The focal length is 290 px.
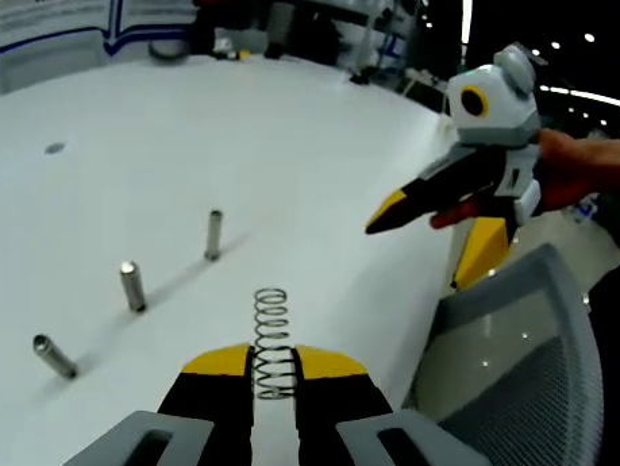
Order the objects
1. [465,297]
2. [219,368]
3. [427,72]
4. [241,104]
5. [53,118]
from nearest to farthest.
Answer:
[219,368], [465,297], [53,118], [241,104], [427,72]

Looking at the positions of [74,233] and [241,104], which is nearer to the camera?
[74,233]

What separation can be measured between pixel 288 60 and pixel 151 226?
1485 mm

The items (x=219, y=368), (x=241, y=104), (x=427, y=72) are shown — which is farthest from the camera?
(x=427, y=72)

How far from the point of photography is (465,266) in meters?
0.143

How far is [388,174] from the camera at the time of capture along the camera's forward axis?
1.835 feet

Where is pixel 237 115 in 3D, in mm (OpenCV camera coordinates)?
(-157, -261, 582)

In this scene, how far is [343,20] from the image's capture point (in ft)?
7.630

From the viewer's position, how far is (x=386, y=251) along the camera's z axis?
1.232 ft

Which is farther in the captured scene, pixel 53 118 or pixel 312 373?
pixel 53 118

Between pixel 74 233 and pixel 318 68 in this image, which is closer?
pixel 74 233

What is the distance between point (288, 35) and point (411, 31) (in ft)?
4.950

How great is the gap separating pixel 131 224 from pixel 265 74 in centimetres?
91.1

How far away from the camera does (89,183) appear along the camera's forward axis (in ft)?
0.983

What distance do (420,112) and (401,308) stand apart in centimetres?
123.1

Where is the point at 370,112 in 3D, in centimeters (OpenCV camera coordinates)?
(22.0, -40.6, 91.2)

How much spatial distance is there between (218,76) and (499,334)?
987 millimetres

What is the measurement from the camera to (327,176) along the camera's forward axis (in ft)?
1.573

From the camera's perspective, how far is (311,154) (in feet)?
1.722

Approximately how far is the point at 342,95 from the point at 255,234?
875mm

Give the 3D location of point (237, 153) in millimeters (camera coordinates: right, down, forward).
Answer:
(-120, -133, 455)

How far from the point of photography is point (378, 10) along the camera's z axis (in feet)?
5.272

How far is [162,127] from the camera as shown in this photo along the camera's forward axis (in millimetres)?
459
